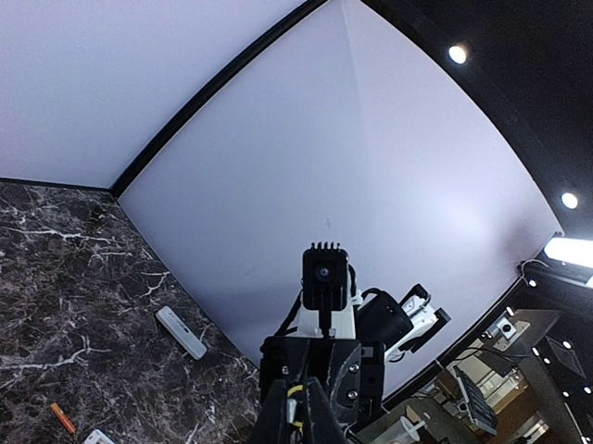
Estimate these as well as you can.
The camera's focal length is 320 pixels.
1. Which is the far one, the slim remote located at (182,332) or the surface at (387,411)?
the surface at (387,411)
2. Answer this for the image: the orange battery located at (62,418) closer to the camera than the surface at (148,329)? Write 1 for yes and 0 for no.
1
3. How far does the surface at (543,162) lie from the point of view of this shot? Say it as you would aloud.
one hundred ninety-four centimetres
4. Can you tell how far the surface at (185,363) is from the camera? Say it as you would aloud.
fifty-seven centimetres
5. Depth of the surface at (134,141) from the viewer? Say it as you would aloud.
seventy-nine centimetres
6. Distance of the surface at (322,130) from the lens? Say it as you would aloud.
eighty-two centimetres
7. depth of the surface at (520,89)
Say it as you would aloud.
one hundred eighty-three centimetres
